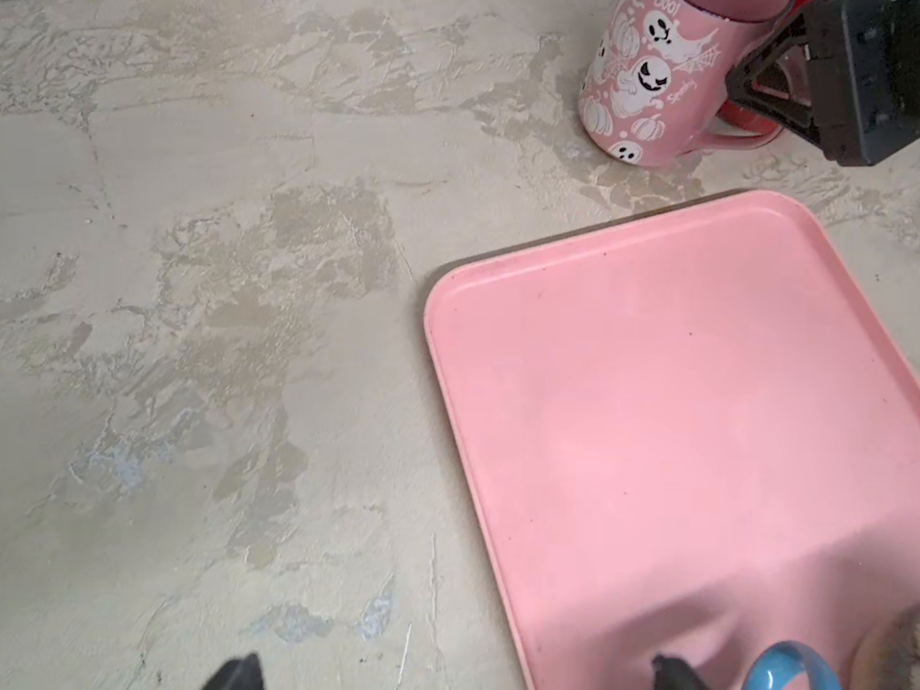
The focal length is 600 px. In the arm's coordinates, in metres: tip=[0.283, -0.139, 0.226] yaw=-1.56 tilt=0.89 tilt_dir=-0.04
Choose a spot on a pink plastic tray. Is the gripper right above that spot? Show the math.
Pink plastic tray: pixel (725, 486)
Going straight down, the gripper lands at: (423, 597)
Error right in the picture ≈ 0.163 m
Error up in the picture ≈ 0.048 m
Picture right, in the arm's axes = (cos(yaw), sin(yaw)) = (cos(-1.56), sin(-1.56)) = (0.011, -1.000)
Picture up, in the arm's axes = (-sin(yaw), cos(yaw)) = (1.000, 0.011)
Move = error right × picture right + error up × picture up = 0.163 × (0.011, -1.000) + 0.048 × (1.000, 0.011) = (0.050, -0.162) m
Target = tip + move = (0.283, -0.139) + (0.050, -0.162) = (0.333, -0.301) m
Length of the move = √(0.050² + (-0.162)²) = 0.170 m
Lined up (within 0.02 m)? 0.170 ≥ 0.02, so no
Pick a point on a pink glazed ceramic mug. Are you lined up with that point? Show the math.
Pink glazed ceramic mug: pixel (642, 116)
Going straight down, the gripper lands at: (423, 597)
Error right in the picture ≈ 0.132 m
Error up in the picture ≈ 0.249 m
Picture right, in the arm's axes = (cos(yaw), sin(yaw)) = (cos(-1.56), sin(-1.56)) = (0.011, -1.000)
Picture up, in the arm's axes = (-sin(yaw), cos(yaw)) = (1.000, 0.011)
Move = error right × picture right + error up × picture up = 0.132 × (0.011, -1.000) + 0.249 × (1.000, 0.011) = (0.250, -0.129) m
Target = tip + move = (0.283, -0.139) + (0.250, -0.129) = (0.533, -0.268) m
Length of the move = √(0.250² + (-0.129)²) = 0.281 m
Lined up (within 0.02 m)? 0.281 ≥ 0.02, so no
